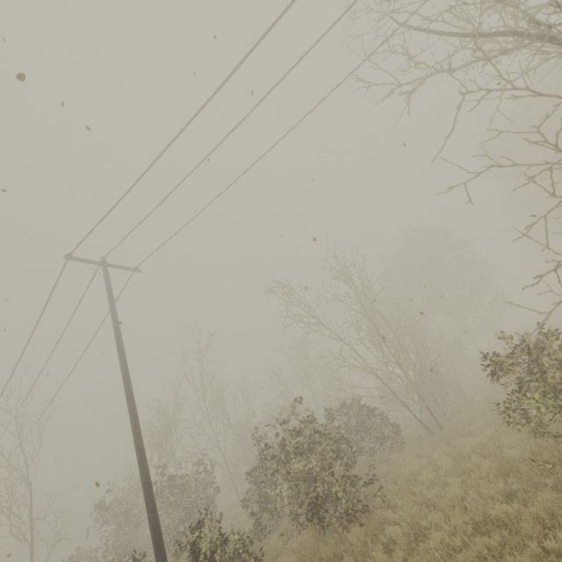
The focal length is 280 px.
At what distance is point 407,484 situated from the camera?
8.79 metres

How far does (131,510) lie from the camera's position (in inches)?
721

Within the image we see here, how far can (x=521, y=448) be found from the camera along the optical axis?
709cm

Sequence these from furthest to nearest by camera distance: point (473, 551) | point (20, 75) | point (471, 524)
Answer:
point (471, 524)
point (473, 551)
point (20, 75)

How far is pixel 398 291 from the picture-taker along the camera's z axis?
3011 cm

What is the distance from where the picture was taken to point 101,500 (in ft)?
58.2

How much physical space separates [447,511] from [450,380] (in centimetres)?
1114

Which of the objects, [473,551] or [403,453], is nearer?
[473,551]

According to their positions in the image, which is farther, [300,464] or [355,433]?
[355,433]

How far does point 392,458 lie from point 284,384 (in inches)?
544

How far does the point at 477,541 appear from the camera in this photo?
477 cm

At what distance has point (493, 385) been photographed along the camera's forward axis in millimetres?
14875

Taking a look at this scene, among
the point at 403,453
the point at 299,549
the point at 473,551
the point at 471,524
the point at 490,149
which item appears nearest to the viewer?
the point at 473,551

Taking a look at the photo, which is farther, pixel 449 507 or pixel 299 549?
pixel 299 549

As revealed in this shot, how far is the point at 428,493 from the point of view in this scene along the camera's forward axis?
7.73 metres

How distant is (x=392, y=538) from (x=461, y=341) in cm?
2933

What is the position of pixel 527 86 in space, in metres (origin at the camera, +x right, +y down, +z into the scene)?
(3.47, -2.74, 3.96)

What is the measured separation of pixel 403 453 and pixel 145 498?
9.98 meters

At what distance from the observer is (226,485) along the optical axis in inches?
1113
